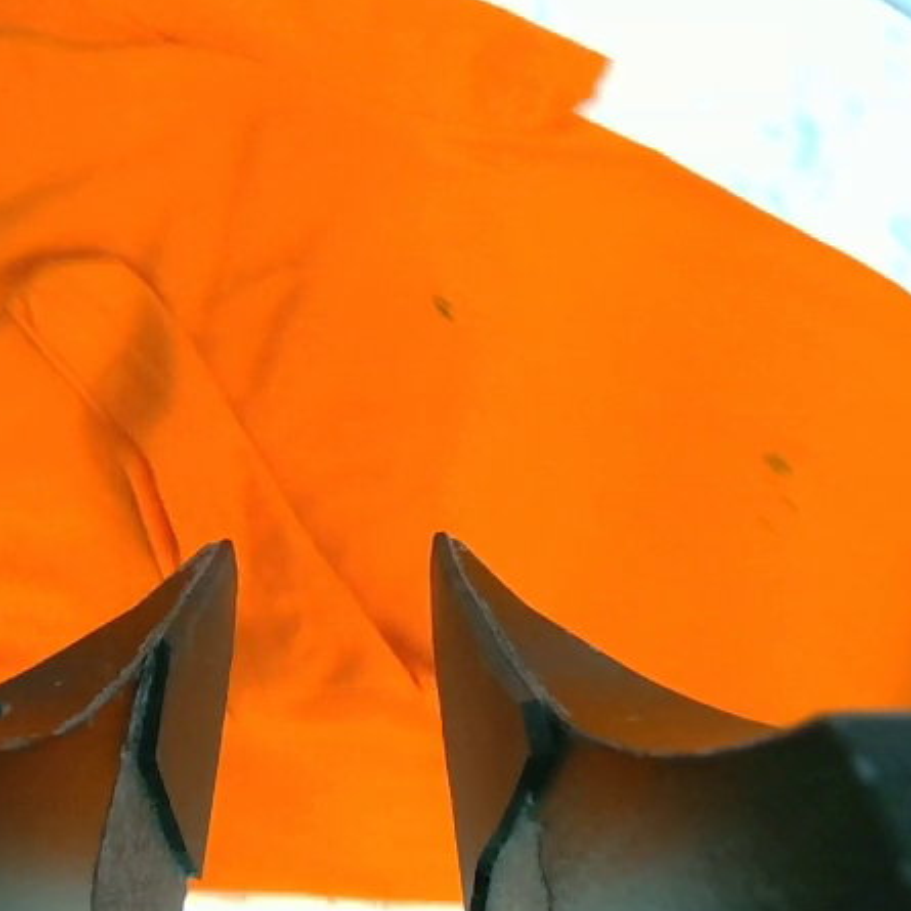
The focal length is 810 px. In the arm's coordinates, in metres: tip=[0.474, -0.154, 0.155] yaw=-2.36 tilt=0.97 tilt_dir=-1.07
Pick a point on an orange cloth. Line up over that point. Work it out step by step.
Orange cloth: pixel (156, 263)
Going straight down, the gripper lands at: (195, 529)
Offset right in the picture ≈ -0.013 m
Offset up in the picture ≈ 0.088 m
Picture right, in the arm's axes = (cos(yaw), sin(yaw)) = (cos(-2.36), sin(-2.36)) = (-0.710, -0.704)
Picture up, in the arm's axes = (-sin(yaw), cos(yaw)) = (0.704, -0.710)
Move = offset right × picture right + offset up × picture up = -0.013 × (-0.710, -0.704) + 0.088 × (0.704, -0.710) = (0.071, -0.053) m
Target = tip + move = (0.474, -0.154) + (0.071, -0.053) = (0.545, -0.207) m
Distance to move = √(0.071² + (-0.053)²) = 0.089 m
Lined up already (within 0.02 m)? 0.089 ≥ 0.02, so no
